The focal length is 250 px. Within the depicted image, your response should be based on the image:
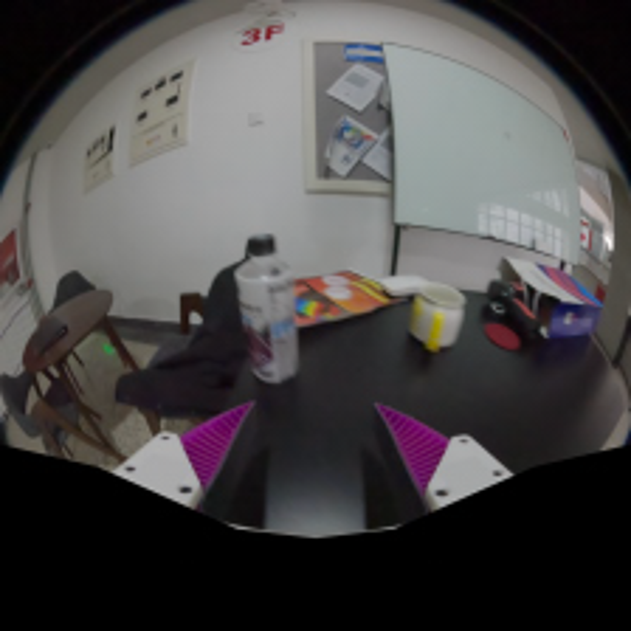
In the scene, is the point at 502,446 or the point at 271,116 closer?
the point at 502,446

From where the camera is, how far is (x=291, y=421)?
0.269 m

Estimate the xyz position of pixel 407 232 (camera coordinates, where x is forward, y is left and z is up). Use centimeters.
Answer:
(119.5, -48.3, 43.6)

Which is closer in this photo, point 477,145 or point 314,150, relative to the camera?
point 477,145

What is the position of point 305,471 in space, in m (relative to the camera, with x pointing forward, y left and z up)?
(0.212, 0.010, -0.158)

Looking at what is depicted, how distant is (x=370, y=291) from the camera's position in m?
0.563

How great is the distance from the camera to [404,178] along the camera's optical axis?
2.356 ft

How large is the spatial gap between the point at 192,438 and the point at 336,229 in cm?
127.8

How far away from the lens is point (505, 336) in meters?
0.396

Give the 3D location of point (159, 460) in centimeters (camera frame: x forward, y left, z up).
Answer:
(7.2, 6.5, -6.0)

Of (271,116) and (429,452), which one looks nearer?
(429,452)

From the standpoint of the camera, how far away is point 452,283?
4.255 feet

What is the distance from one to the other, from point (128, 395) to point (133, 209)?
1.438m

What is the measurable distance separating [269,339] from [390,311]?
0.295 meters

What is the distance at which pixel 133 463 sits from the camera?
0.207ft

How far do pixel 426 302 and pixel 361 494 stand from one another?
0.295m

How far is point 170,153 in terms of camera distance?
3.469 feet

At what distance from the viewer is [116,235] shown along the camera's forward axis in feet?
4.435

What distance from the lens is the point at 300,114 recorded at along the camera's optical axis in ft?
3.102

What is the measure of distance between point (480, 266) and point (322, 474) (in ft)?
4.818

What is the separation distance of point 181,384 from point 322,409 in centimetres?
44.0

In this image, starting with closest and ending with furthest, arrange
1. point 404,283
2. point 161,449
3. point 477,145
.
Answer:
point 161,449 < point 404,283 < point 477,145

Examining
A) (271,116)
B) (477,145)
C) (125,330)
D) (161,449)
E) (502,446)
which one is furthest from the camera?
(125,330)
